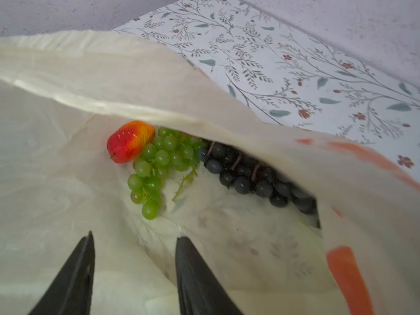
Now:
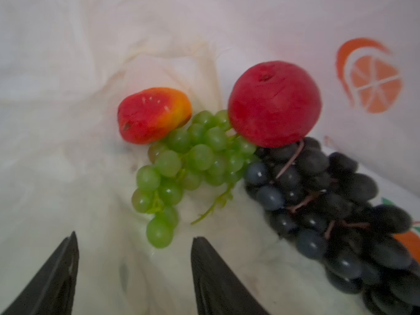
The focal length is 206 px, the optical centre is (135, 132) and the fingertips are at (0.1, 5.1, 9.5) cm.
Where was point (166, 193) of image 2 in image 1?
[150, 186]
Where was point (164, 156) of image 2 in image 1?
[139, 165]
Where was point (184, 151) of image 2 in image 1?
[152, 158]
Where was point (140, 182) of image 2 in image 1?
[130, 185]
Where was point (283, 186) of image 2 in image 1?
[216, 156]
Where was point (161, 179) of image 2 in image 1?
[142, 179]
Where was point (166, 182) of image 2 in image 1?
[148, 179]
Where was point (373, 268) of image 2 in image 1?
[284, 185]
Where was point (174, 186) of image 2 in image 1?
[154, 180]
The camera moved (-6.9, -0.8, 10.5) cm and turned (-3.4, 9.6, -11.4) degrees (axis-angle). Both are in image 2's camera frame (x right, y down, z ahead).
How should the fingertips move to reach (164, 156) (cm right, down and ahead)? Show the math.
Match in image 1: (139, 165)
Lens distortion: small
With the camera's turn undone = (139, 165) rotated by (3.4, -9.6, 11.4) degrees = (99, 150)
Disparity in x = 99 - 164 = -65 px
Pixels from centre = 99 - 135 = -36 px
Depth = (focal length * move right - pixels from centre * move ahead) / disparity = (206 * (-6.9) - (-36) * 10.5) / (-65) = (-1421.4 - (-378)) / (-65) = -1043.4 / (-65) = 16.1 cm
Right of the camera ≈ 2.3 cm
Down from the camera ≈ 1.7 cm
Offset = (right, down, depth) - fingertips = (2.3, 1.7, 16.1) - (0.1, 5.1, 9.5) = (2.2, -3.4, 6.6) cm
Is that point where the fingertips would close? no
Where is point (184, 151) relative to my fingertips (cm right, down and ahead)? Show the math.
Match in image 1: (152, 158)
Lens distortion: small
With the camera's turn undone = (152, 158) rotated by (3.4, -9.6, 11.4) degrees = (113, 145)
Disparity in x = 113 - 184 = -71 px
Pixels from centre = 113 - 135 = -22 px
Depth = (focal length * move right - pixels from centre * move ahead) / disparity = (206 * (-6.9) - (-22) * 10.5) / (-71) = (-1421.4 - (-231)) / (-71) = -1190.4 / (-71) = 16.8 cm
Right of the camera = (x - centre x) * depth / focal length = (184 - 135) * 16.8 / 206 = 4.0 cm
Down from the camera = (y - centre y) * depth / focal length = (151 - 132) * 16.8 / 206 = 1.5 cm
Offset = (right, down, depth) - fingertips = (4.0, 1.5, 16.8) - (0.1, 5.1, 9.5) = (3.9, -3.6, 7.3) cm
Is that point where the fingertips would close? no
